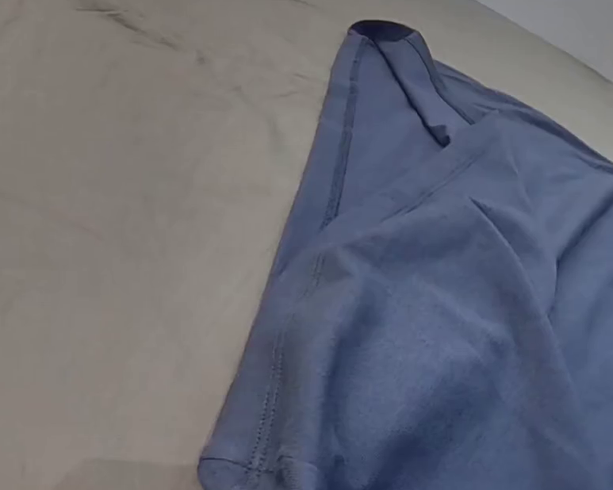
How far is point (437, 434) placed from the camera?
0.480 ft

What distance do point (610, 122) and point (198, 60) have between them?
724 millimetres

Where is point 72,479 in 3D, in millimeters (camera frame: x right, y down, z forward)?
(-67, 64, 104)

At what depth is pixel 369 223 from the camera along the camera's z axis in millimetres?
212

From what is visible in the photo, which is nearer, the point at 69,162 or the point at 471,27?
the point at 69,162

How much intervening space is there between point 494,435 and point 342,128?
19.6cm

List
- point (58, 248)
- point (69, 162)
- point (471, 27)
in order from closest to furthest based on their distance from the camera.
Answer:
point (58, 248) → point (69, 162) → point (471, 27)

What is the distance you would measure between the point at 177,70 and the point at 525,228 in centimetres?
23.5

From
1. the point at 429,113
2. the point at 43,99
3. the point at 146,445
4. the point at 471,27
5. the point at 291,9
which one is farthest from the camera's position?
the point at 471,27

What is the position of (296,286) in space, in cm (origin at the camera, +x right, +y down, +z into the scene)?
(-0.4, 1.6, 17.4)

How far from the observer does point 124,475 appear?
110 millimetres

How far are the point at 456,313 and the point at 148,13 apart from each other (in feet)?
1.144

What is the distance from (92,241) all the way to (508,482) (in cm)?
19.0

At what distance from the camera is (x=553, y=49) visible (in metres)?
1.041

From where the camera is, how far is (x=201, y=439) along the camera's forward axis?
125 millimetres

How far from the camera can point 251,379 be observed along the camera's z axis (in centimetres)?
14.0

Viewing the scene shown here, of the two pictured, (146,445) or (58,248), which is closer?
(146,445)

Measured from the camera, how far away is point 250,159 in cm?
23.1

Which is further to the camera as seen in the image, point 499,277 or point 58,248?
point 499,277

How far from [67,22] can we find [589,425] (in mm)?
440

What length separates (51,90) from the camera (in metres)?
0.234

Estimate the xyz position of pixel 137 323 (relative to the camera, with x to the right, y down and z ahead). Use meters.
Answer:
(-0.058, 0.025, 0.147)

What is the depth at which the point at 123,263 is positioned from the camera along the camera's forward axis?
0.534ft
